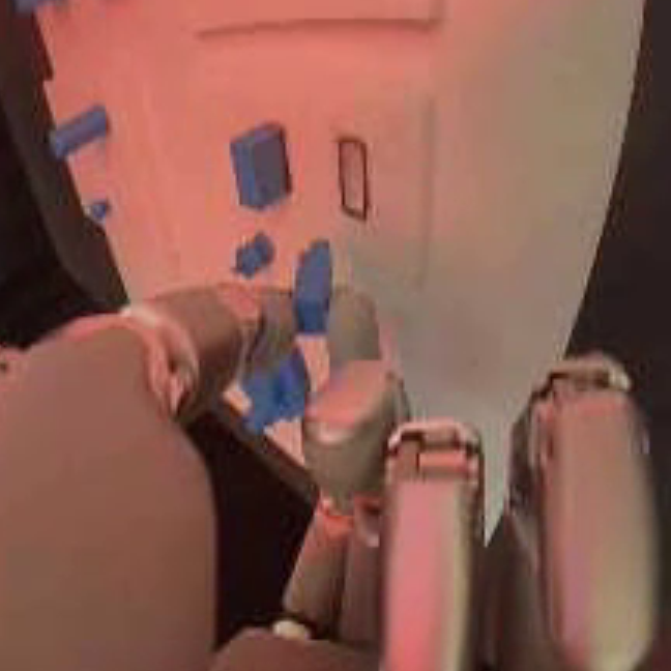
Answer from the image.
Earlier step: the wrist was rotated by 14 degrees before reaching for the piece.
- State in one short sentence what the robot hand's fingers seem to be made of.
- The fingers seem to be made of hard plastic or metal.
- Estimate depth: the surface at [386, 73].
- 0.119 metres
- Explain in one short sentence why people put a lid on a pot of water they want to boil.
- The lid traps heat so the water boils faster.
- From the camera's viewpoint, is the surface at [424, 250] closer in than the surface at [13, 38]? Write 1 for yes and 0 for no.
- 1
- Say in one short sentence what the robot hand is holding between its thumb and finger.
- It is holding a blue block-like piece.
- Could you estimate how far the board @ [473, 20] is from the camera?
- 0.098 metres
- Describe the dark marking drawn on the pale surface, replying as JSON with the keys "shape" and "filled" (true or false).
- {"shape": "rectangle", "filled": false}
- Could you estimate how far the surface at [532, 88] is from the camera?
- 0.097 metres
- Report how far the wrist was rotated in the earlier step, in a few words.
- 14 degrees
